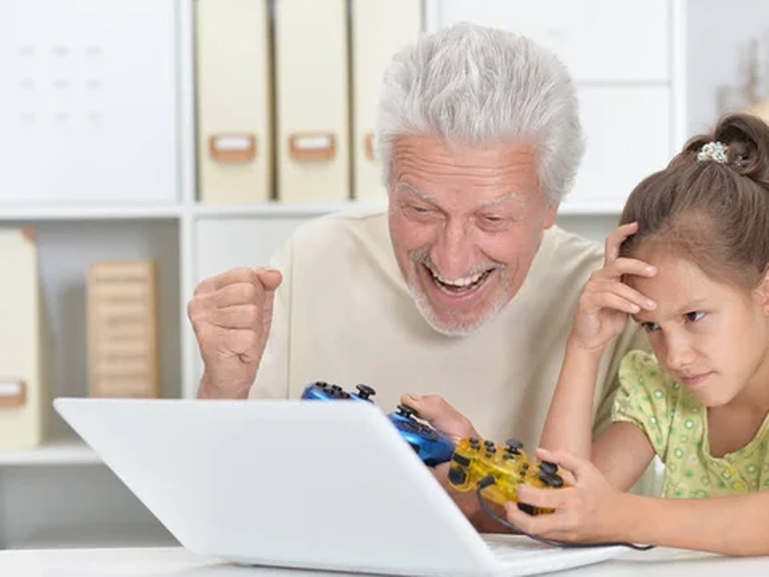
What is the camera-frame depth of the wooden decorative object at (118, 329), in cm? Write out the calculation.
Edges: (121, 261), (124, 397)
True size parallel to the image plane ≈ 24.7 cm
Apparent size = √((124 − 121)² + (397 − 261)²) = 136 px
Focal length ≈ 1310 px
Depth = focal length × true size ÷ apparent size = 1310 × 24.7 ÷ 136 = 237.9 cm
